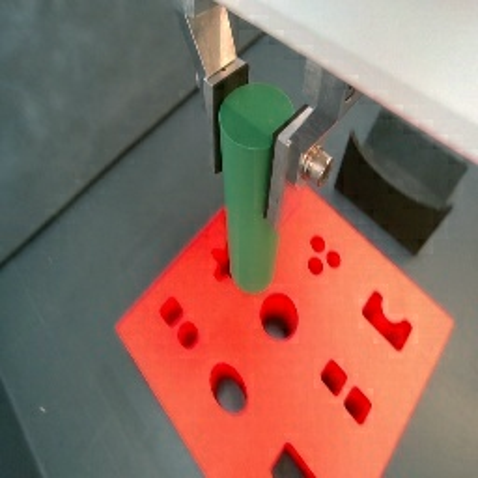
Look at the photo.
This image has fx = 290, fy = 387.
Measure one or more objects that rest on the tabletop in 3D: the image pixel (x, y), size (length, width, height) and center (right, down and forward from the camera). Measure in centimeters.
- black curved block: [400, 178]; [11.4, 10.3, 6.4]; [20.1, -6.2, 36.3] cm

